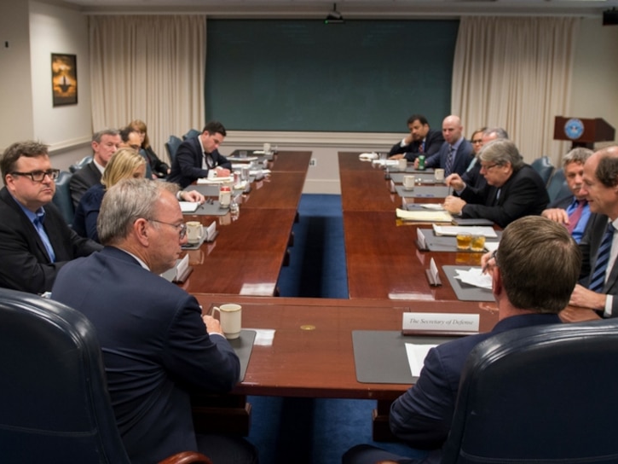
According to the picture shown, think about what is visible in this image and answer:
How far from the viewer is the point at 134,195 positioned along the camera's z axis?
1904 millimetres

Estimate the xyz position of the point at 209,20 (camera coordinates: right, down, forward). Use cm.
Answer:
(-128, -271, 944)

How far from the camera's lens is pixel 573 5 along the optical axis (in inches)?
339

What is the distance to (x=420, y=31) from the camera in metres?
9.33

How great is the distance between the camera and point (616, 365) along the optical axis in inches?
47.8

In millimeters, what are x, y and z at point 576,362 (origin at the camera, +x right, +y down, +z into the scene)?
(445, 216, 1197)

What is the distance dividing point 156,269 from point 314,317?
0.62 m

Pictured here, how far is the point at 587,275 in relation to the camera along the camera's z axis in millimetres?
3087

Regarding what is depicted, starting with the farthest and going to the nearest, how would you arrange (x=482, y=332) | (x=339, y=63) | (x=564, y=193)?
(x=339, y=63)
(x=564, y=193)
(x=482, y=332)

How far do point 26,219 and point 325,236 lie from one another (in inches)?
173

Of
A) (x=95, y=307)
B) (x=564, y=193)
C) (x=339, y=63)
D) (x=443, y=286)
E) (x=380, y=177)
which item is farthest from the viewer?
(x=339, y=63)

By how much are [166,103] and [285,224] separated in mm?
5962

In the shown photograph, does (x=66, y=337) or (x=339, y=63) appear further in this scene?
(x=339, y=63)

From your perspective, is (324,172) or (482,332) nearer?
(482,332)

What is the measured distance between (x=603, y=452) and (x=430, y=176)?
5.03 meters

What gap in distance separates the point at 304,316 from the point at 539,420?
1240 mm

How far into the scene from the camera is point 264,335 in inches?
87.2

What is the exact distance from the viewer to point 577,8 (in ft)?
28.8

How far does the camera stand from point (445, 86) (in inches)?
372

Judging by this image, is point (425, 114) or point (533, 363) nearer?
point (533, 363)

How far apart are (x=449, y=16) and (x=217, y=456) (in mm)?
8128

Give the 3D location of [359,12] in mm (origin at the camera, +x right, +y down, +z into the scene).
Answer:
(635, -2763, 9170)

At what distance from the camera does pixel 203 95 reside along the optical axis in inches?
374
